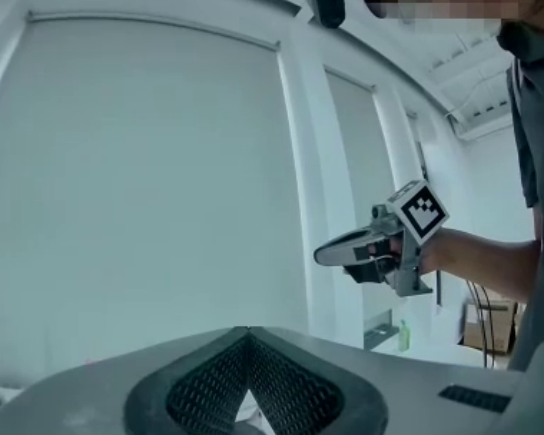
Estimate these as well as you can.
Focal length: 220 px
Operator: Is the spot at (278,170) more than 200 cm from where the picture was taken?
Robot: No.
Operator: What's the front-to-back distance from the spot at (408,218) to the spot at (291,201), relative to the camera (cm)? Digits only.
Robot: 79.4
Operator: What's the camera depth reading for the spot at (414,96) (cm)? Digits only.
Robot: 185.8
